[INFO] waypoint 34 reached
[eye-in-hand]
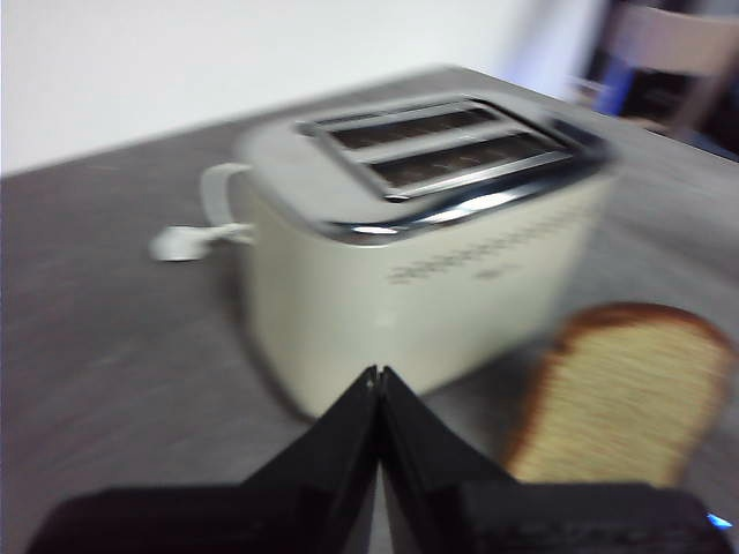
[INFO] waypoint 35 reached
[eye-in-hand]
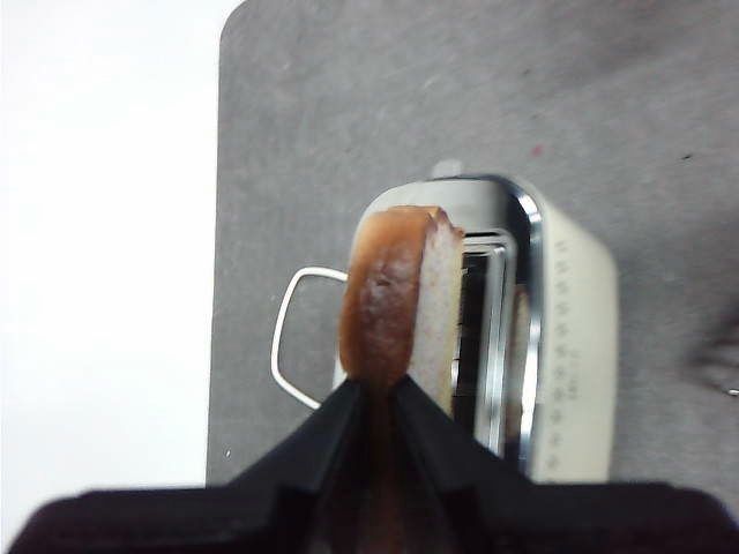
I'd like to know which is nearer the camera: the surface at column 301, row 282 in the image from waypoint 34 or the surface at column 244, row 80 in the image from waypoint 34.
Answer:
That would be the surface at column 301, row 282 in the image from waypoint 34.
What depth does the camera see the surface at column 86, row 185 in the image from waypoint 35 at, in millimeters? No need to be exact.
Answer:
Approximately 709 mm.
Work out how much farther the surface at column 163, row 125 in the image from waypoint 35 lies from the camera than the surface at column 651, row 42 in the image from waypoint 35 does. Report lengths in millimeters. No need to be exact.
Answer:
The surface at column 163, row 125 in the image from waypoint 35 sits 351 mm further back.
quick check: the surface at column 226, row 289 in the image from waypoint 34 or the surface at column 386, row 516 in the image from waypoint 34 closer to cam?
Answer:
The surface at column 386, row 516 in the image from waypoint 34 is closer.
